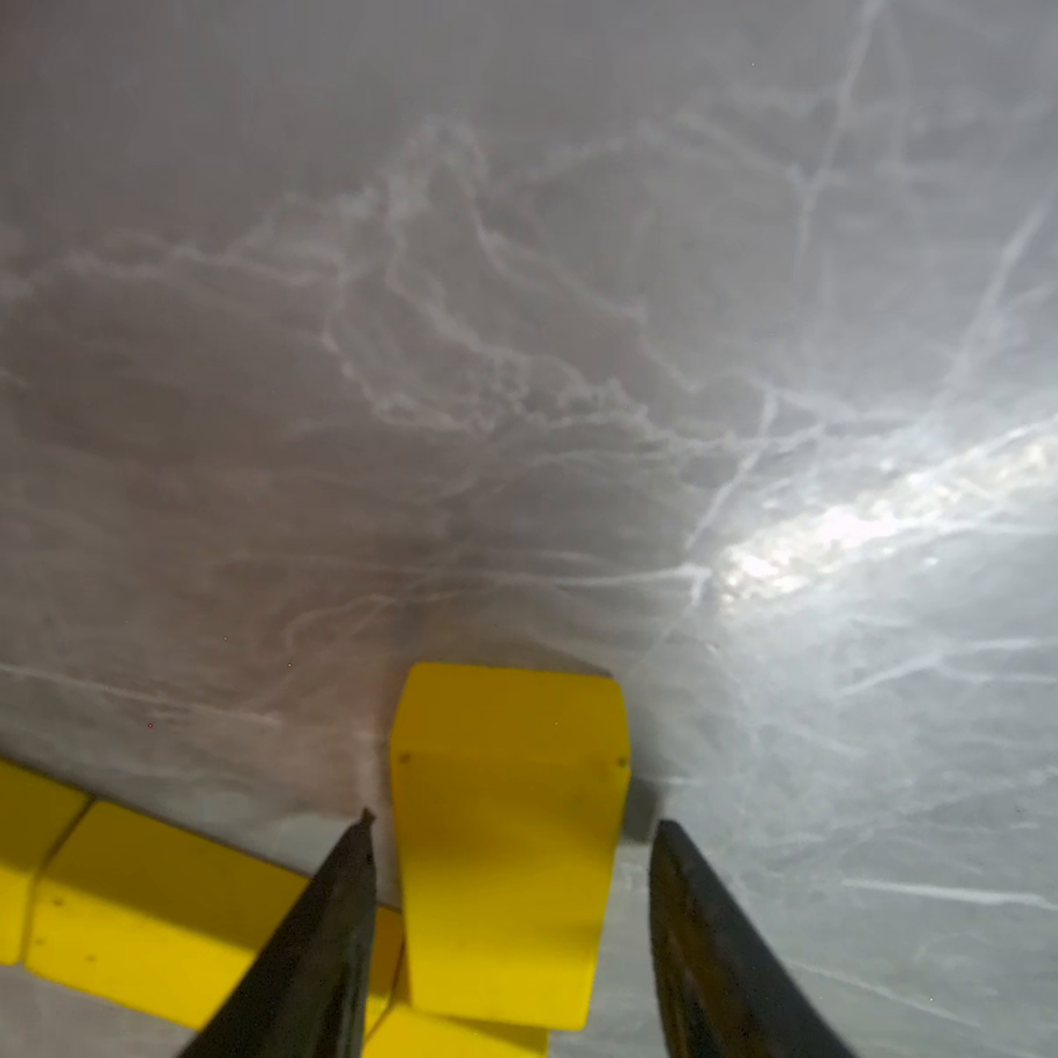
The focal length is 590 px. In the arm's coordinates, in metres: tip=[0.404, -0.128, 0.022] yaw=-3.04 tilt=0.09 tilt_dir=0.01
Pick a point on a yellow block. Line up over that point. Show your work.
Yellow block: at (510, 851)
Going straight down, the gripper lands at: (517, 855)
Error right in the picture ≈ -0.001 m
Error up in the picture ≈ 0.012 m
Picture right, in the arm's axes = (cos(yaw), sin(yaw)) = (cos(-3.04), sin(-3.04)) = (-0.995, -0.101)
Picture up, in the arm's axes = (-sin(yaw), cos(yaw)) = (0.101, -0.995)
Move = error right · picture right + error up · picture up = -0.001 · (-0.995, -0.101) + 0.012 · (0.101, -0.995) = (0.002, -0.012) m
Target = tip + move = (0.404, -0.128) + (0.002, -0.012) = (0.406, -0.140) m
Distance to move = √(0.002² + (-0.012)²) = 0.012 m
Lined up to begin with (within 0.02 m)? 0.012 < 0.02, so yes
